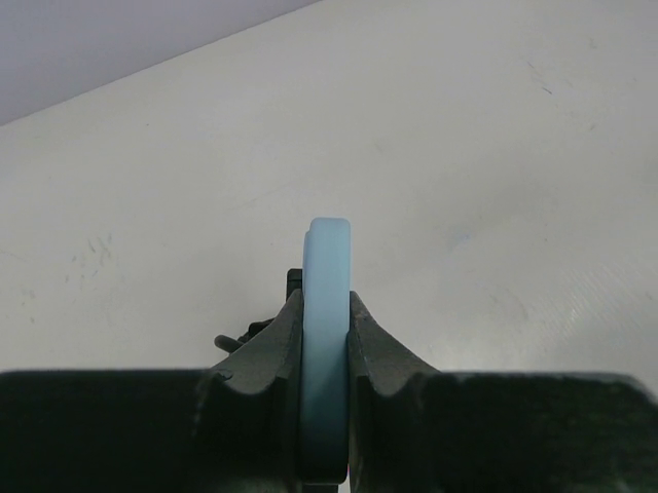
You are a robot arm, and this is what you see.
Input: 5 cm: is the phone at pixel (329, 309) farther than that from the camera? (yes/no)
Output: yes
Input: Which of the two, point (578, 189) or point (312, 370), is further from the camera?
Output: point (578, 189)
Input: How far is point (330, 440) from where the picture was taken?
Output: 10 cm
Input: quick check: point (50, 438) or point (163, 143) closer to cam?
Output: point (50, 438)
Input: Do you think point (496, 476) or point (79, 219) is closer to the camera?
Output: point (496, 476)
